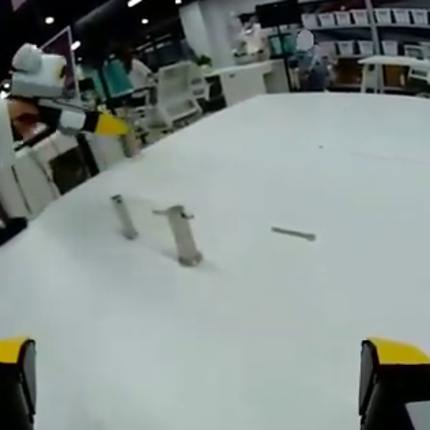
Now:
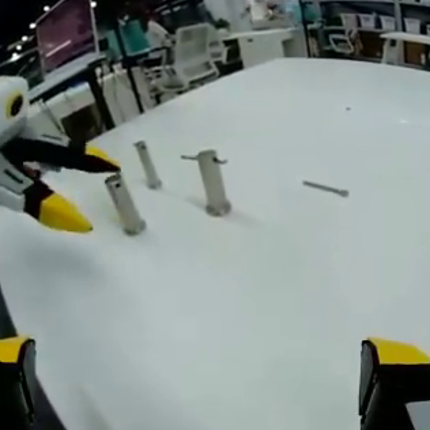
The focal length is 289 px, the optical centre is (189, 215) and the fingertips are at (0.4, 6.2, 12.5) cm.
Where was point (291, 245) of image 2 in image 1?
[259, 292]
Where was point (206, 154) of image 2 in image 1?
[174, 209]
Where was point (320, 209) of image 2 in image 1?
[291, 253]
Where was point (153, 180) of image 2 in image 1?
[129, 230]
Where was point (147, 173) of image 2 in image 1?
[124, 223]
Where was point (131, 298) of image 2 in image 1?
[108, 345]
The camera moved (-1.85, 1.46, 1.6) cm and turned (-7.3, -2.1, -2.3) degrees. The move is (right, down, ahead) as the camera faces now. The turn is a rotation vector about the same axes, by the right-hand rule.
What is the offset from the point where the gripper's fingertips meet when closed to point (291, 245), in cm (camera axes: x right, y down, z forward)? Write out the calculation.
Same point in image 1: (259, 292)
Lens distortion: too large to triangulate
Depth ≈ 23.6 cm
Right of the camera ≈ 8.8 cm
Down from the camera ≈ 2.6 cm
Offset = (right, down, depth) - fingertips = (8.8, 2.6, 23.6) - (0.4, 6.2, 12.5) = (8.4, -3.6, 11.1) cm
Would closing now pinch that exact spot? no
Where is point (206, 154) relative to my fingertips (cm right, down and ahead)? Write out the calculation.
Same point in image 1: (174, 209)
Lens distortion: small
Without the rotation = (174, 209) rotated by (7.3, 2.1, 2.3) degrees = (186, 172)
Shift in x = 186 - 206 = -20 px
Pixels from centre = 186 - 189 = -3 px
Depth = (focal length × move right - pixels from centre × move ahead) / shift = (289 × (-1.85) - (-3) × 1.6) / (-20) = (-534.65 - (-4.8)) / (-20) = -529.85 / (-20) = 26.5 cm
Right of the camera = (x - centre x) × depth / focal length = (206 - 189) × 26.5 / 289 = 1.6 cm
Down from the camera = (y - centre y) × depth / focal length = (154 - 215) × 26.5 / 289 = -5.6 cm
Offset = (right, down, depth) - fingertips = (1.6, -5.6, 26.5) - (0.4, 6.2, 12.5) = (1.2, -11.8, 14.0) cm
Would closing now pinch that exact spot? no
